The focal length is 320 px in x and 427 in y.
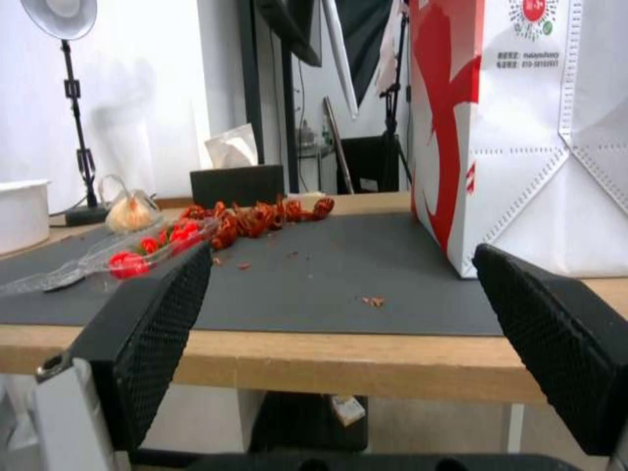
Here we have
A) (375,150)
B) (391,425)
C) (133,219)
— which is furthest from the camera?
(375,150)

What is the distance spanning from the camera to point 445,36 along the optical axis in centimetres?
33.5

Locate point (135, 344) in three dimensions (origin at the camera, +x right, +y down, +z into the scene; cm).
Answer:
(-4.2, 1.9, 7.4)

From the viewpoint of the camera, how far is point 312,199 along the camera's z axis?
2.765 ft

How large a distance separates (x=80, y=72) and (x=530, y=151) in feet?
3.790

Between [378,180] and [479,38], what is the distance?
242.2 cm

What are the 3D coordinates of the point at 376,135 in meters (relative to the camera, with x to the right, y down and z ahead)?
(0.526, -0.650, 2.724)

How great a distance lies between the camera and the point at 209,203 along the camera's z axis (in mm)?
828

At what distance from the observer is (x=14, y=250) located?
585 millimetres

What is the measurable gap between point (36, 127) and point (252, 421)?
105.5 centimetres

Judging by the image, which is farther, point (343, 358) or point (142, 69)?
point (142, 69)

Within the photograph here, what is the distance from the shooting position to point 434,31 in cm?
35.9

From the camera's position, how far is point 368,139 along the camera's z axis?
2683mm

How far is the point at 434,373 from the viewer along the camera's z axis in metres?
0.211

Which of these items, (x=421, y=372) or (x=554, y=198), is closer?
(x=421, y=372)

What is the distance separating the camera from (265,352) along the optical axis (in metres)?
0.242

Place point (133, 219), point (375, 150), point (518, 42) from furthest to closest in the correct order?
point (375, 150)
point (133, 219)
point (518, 42)

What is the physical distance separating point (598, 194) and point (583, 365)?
0.299 metres

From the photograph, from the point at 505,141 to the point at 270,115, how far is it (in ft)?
3.279

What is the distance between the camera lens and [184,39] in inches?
34.34

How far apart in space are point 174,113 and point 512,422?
1.106 metres

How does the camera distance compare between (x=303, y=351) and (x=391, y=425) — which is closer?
(x=303, y=351)

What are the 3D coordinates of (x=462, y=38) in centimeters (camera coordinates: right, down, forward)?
(14.1, -14.2, 30.0)
